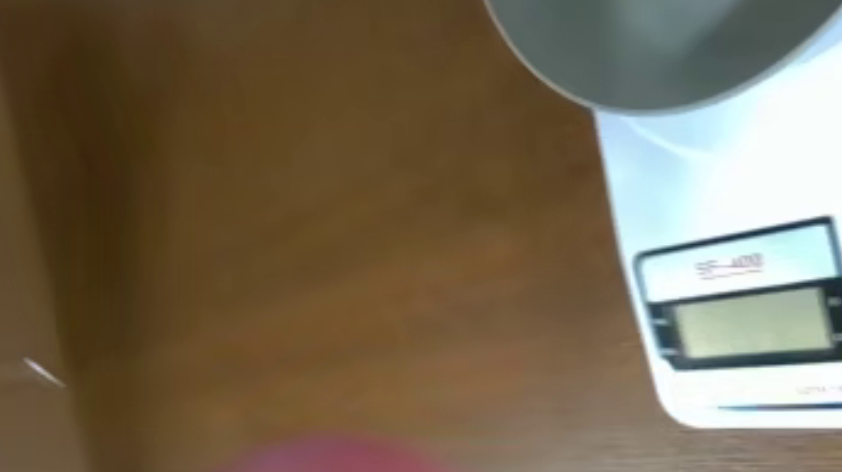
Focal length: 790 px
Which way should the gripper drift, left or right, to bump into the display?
right
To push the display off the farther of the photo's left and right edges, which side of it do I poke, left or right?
right
